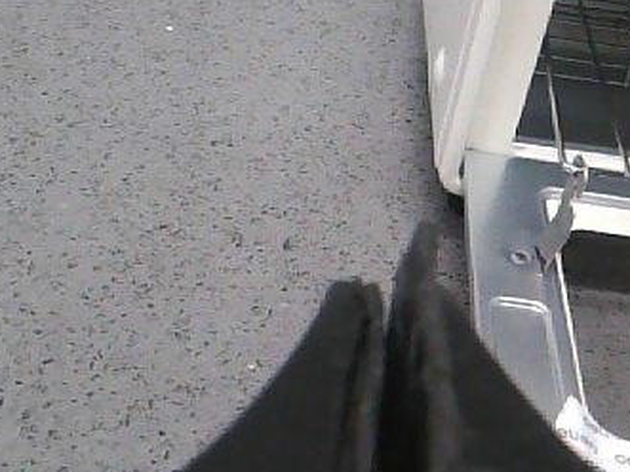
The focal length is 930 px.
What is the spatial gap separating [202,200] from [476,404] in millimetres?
298

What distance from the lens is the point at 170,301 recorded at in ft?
1.099

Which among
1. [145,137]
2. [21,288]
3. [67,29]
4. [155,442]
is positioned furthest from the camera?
[67,29]

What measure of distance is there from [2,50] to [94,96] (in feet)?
0.181

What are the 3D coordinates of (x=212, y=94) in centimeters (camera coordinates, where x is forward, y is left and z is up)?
(43.5, 4.8, 6.6)

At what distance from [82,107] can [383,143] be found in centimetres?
13.3

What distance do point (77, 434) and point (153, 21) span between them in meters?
0.251

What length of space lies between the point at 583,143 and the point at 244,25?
0.673 feet

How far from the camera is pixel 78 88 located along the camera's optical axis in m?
0.427

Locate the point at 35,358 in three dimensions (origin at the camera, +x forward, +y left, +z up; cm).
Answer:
(31.1, 8.7, -3.8)

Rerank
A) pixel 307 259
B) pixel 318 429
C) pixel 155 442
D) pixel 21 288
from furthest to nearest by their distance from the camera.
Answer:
1. pixel 307 259
2. pixel 21 288
3. pixel 155 442
4. pixel 318 429

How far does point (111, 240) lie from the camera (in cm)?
35.4

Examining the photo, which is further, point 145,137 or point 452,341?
point 145,137

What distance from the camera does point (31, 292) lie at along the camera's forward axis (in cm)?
33.2

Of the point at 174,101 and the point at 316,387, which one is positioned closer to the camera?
the point at 316,387

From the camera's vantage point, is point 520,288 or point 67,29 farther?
point 67,29

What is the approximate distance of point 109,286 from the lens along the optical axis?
0.337m

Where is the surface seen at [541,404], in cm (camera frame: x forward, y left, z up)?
(26.8, -6.5, -4.8)

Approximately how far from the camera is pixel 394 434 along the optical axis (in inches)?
4.15

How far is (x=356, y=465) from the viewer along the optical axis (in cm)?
8.4

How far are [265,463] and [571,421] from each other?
204 mm

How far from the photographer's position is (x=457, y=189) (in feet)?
1.152

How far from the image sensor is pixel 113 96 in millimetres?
425
